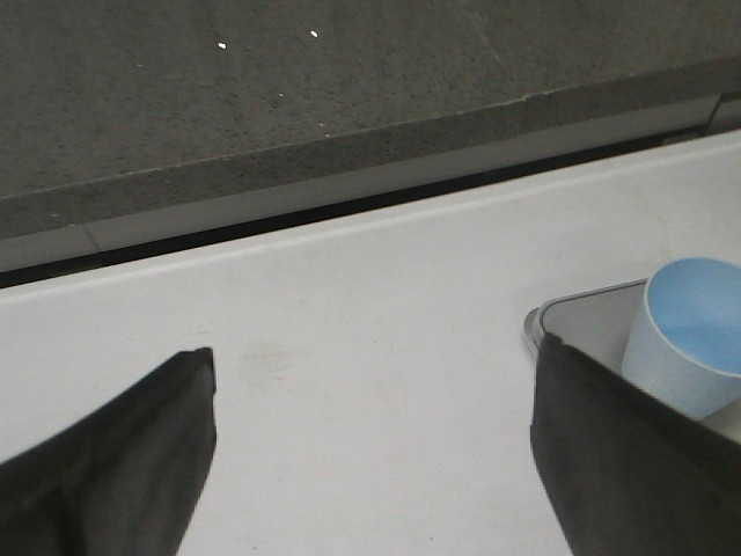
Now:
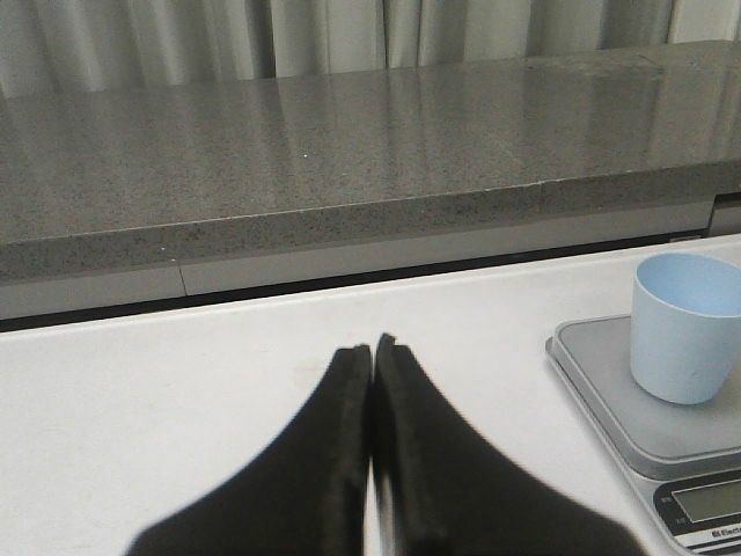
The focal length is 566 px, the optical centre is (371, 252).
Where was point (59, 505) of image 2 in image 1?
out of view
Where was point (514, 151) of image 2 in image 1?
[492, 36]
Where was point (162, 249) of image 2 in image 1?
[54, 216]
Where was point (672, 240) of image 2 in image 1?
[666, 141]
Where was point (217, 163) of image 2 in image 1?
[109, 65]
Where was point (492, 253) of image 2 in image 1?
[462, 174]
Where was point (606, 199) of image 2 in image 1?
[600, 109]
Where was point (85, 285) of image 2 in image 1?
out of view
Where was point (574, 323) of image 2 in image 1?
[560, 301]
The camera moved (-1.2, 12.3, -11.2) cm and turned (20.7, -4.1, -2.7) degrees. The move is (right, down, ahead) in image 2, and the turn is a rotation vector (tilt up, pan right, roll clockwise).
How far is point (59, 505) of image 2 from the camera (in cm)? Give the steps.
Match in image 1: out of view, so can't triangulate
Depth by eye ~ 38.2 cm
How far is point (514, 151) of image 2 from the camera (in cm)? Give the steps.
Match in image 1: (492, 36)
Lens distortion: small
With the camera's turn undone = (492, 36) rotated by (-20.7, 4.1, 2.7) degrees = (531, 255)
Disparity in y = 255 - 151 = 104 px
Pixels from centre = 255 - 252 = 3 px
Depth = (focal length * move down - pixels from centre * move ahead) / disparity = (566 * 12.3 - 3 * (-11.2)) / 104 = (6961.8 - (-33.6)) / 104 = 6995.4 / 104 = 67.3 cm
